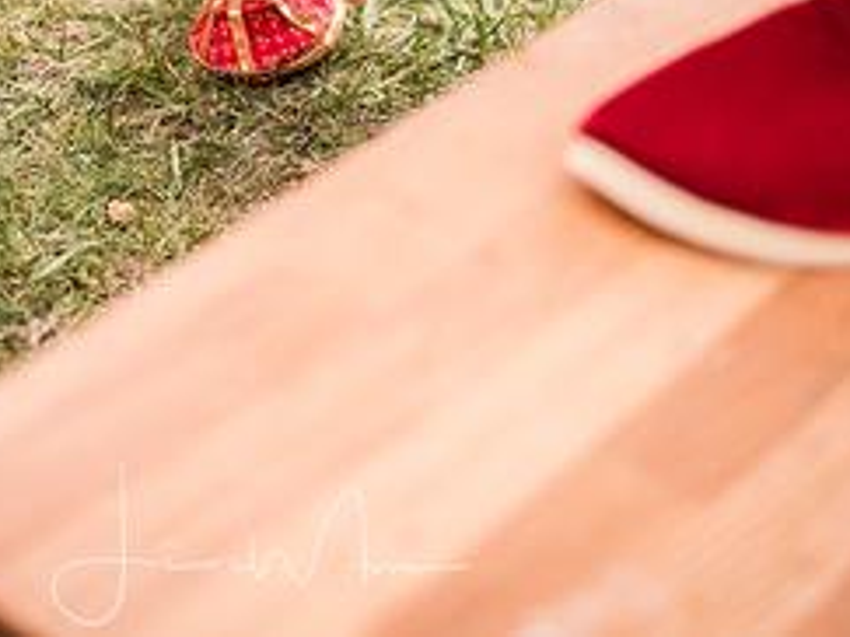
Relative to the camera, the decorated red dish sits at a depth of 1.7 m.
